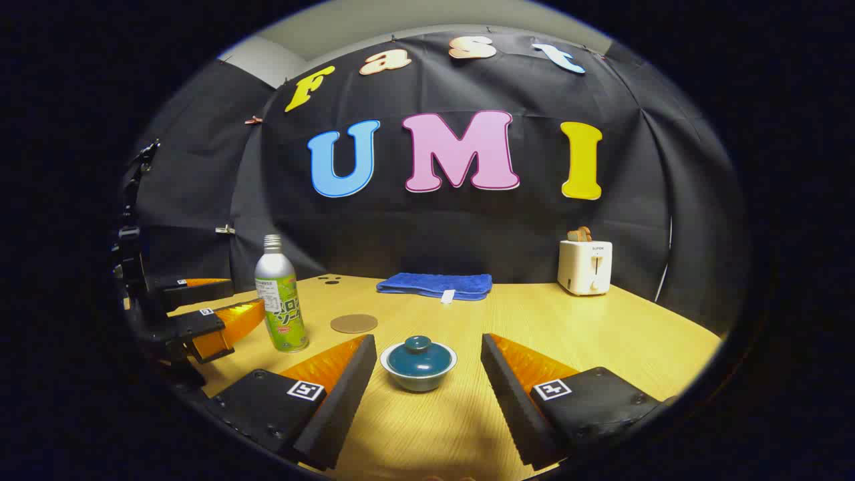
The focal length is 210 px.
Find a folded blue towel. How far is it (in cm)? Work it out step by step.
Position in the image: (434, 285)
Endpoints: (376, 287), (491, 289)
Size in the image = √((491 - 376)² + (289 - 287)²) = 115 px
True size ≈ 36.5 cm
Distance from the camera = focal length · true size / size in the image = 210 · 36.5 / 115 = 66.7 cm
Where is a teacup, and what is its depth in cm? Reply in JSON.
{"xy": [419, 366], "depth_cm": 17.4}
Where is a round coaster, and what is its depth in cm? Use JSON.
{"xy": [354, 323], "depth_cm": 38.8}
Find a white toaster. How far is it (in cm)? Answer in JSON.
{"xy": [585, 267], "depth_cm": 45.8}
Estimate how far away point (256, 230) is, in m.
0.738
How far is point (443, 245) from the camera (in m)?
0.736
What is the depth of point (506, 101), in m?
0.539
